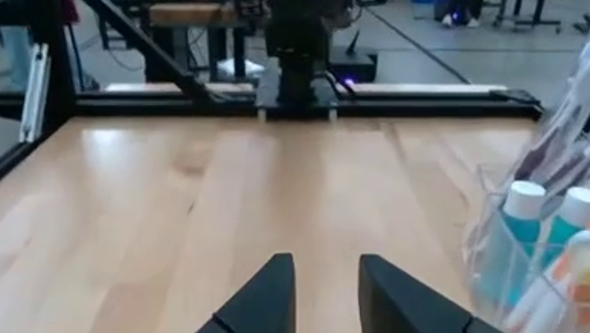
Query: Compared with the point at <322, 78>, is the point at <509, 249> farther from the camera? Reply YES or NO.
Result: NO.
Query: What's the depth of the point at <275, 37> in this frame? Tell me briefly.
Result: Approximately 70.6 cm.
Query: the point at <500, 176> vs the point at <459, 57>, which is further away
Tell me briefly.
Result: The point at <459, 57> is the farther one.
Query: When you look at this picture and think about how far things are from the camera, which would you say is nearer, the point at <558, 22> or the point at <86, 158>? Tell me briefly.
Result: The point at <86, 158>, I think.
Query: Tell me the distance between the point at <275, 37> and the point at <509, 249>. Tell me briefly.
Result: The distance is about 47.9 cm.
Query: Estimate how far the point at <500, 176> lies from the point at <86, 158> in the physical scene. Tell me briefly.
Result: That's roughly 50.4 cm.
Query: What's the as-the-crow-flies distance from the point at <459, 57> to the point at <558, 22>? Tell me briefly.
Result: I'd say 198.9 cm.
